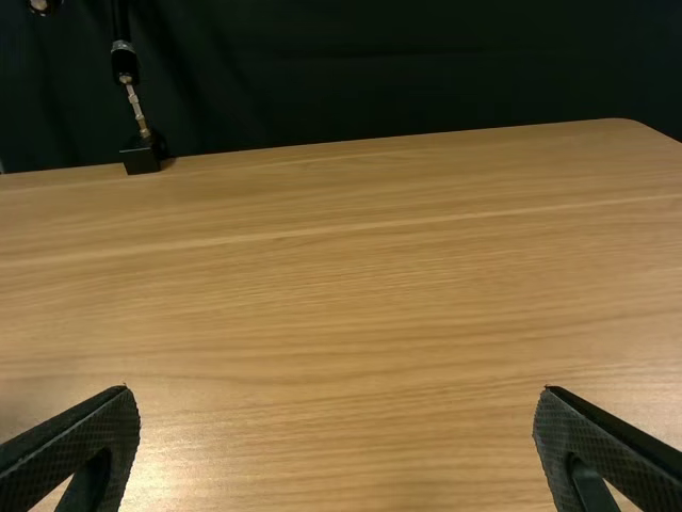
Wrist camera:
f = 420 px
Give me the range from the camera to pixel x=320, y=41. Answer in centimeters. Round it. About 62 cm.
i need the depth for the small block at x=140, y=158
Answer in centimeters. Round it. About 55 cm.
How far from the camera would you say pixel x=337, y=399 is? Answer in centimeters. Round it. About 26 cm.
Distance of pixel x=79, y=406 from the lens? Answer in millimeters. About 80 mm.
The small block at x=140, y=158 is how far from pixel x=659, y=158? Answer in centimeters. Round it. About 65 cm.
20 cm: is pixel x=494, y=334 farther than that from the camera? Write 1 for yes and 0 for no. 1
